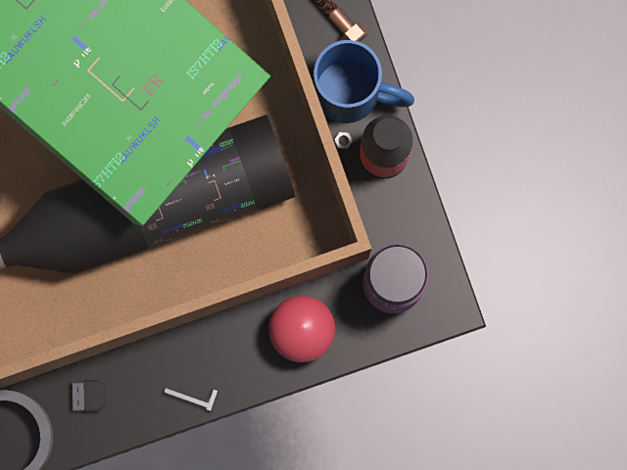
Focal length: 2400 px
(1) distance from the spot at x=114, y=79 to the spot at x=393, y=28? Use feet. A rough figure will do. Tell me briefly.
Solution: ~4 ft
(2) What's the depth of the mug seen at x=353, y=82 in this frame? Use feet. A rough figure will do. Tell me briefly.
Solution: 8 ft or so.
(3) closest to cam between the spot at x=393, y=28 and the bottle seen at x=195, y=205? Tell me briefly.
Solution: The bottle seen at x=195, y=205, I think.
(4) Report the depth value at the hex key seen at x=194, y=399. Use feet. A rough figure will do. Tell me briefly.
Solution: 8 ft, roughly.
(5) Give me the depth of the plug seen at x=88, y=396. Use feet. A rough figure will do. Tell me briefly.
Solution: That's 8 ft.
